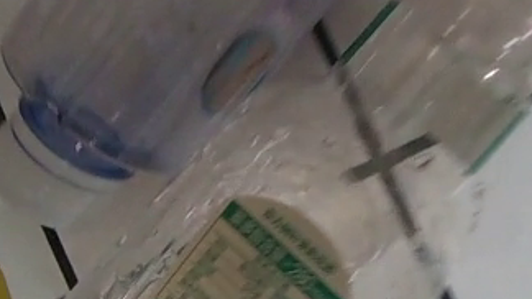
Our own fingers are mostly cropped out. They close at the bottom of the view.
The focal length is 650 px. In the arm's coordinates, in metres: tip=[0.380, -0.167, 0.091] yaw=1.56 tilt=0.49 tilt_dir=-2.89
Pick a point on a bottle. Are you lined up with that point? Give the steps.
Bottle: at (265, 283)
Going straight down, the gripper lands at: (347, 244)
Error right in the image ≈ -0.015 m
Error up in the image ≈ -0.008 m
Image right, in the arm's axes = (cos(yaw), sin(yaw)) = (cos(1.56), sin(1.56)) = (0.011, 1.000)
Image up, in the arm's axes = (-sin(yaw), cos(yaw)) = (-1.000, 0.011)
Move = error right × image right + error up × image up = -0.015 × (0.011, 1.000) + (-0.008) × (-1.000, 0.011) = (0.008, -0.015) m
Target = tip + move = (0.380, -0.167) + (0.008, -0.015) = (0.388, -0.182) m
Distance to move = √(0.008² + (-0.015)²) = 0.017 m
Lined up (within 0.02 m)? 0.017 < 0.02, so yes
